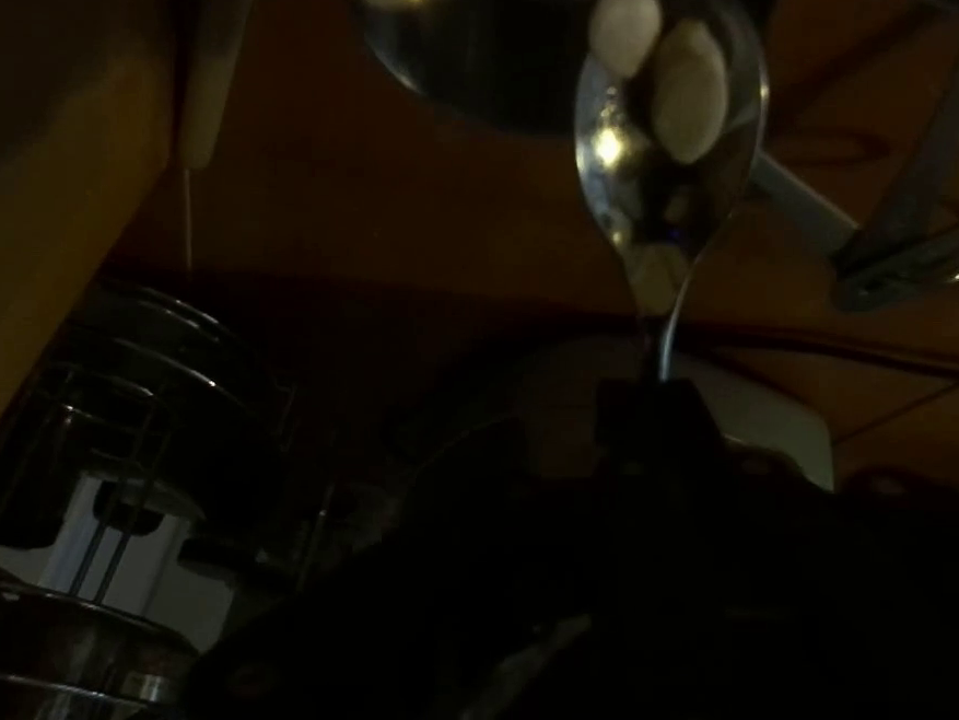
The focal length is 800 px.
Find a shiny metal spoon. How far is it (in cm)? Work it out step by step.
Location: (662, 204)
Edge pixels: (575, 146), (737, 200)
Span in pixels = sqrt((737 - 575)**2 + (200 - 146)**2) = 171 px
True span ~ 3.1 cm
Distance = focal length * true span / span in pixels = 800 * 3.1 / 171 = 14.5 cm
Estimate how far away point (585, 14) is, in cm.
20.3
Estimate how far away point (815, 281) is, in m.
0.283
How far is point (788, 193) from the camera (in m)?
0.201
